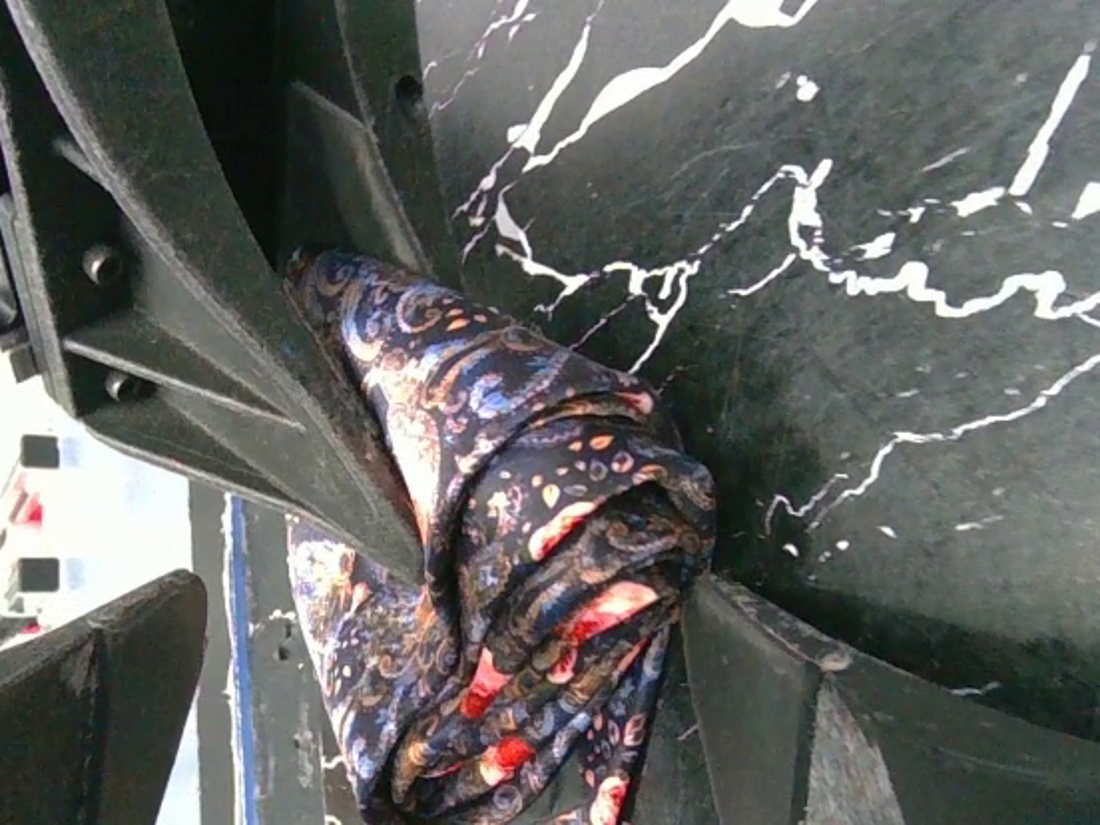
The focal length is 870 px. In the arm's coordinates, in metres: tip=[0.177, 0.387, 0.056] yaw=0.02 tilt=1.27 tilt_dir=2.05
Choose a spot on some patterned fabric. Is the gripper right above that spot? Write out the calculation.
Patterned fabric: at (487, 666)
Spot straight below the gripper: (440, 589)
Error right in the image ≈ 0.011 m
Error up in the image ≈ -0.012 m
Image right, in the arm's axes = (cos(yaw), sin(yaw)) = (cos(0.02), sin(0.02)) = (1.000, 0.020)
Image up, in the arm's axes = (-sin(yaw), cos(yaw)) = (-0.020, 1.000)
Move = error right × image right + error up × image up = 0.011 × (1.000, 0.020) + (-0.012) × (-0.020, 1.000) = (0.011, -0.012) m
Target = tip + move = (0.177, 0.387) + (0.011, -0.012) = (0.188, 0.375) m
Distance to move = √(0.011² + (-0.012)²) = 0.016 m
Lined up (within 0.02 m)? 0.016 < 0.02, so yes
